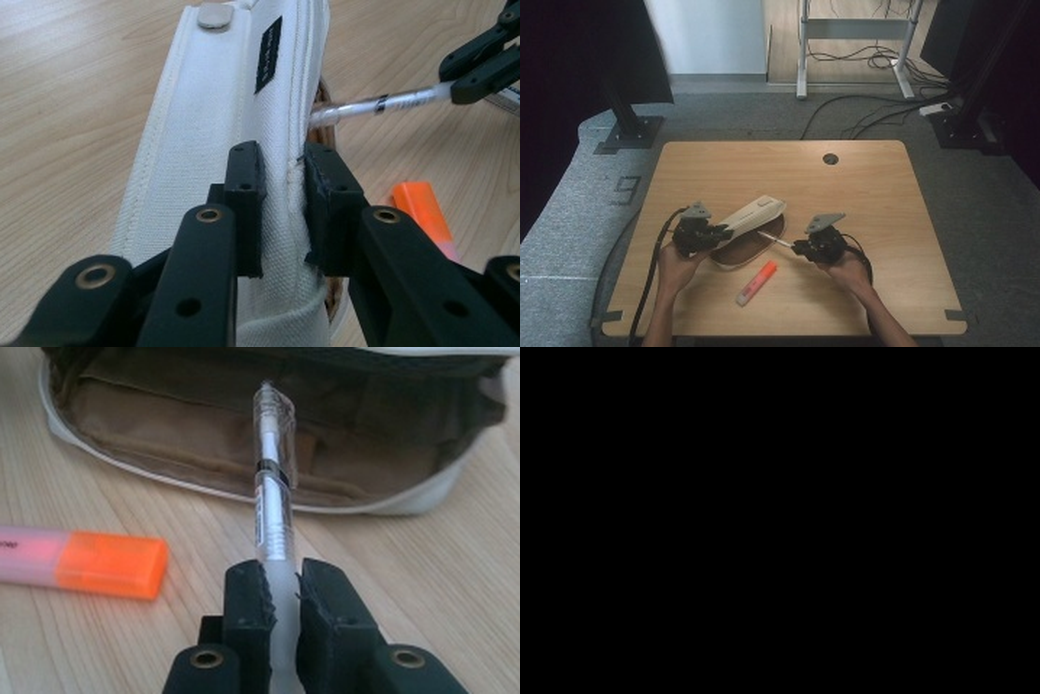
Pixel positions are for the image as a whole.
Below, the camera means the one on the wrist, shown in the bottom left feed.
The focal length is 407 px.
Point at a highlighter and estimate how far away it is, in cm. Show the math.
Pixel: (32, 558)
Edge pixels: (29, 584), (34, 529)
Apparent size = sqrt((34 - 29)^2 + (584 - 529)^2) = 55 px
True size ≈ 2.3 cm
Distance = focal length * true size / apparent size = 407 * 2.3 / 55 = 17.0 cm
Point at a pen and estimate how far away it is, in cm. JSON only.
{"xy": [273, 506], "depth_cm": 10.9}
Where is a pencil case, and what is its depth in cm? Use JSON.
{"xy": [159, 411], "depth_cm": 20.7}
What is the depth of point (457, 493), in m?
0.177
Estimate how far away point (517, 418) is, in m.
0.195
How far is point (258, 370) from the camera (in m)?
0.205
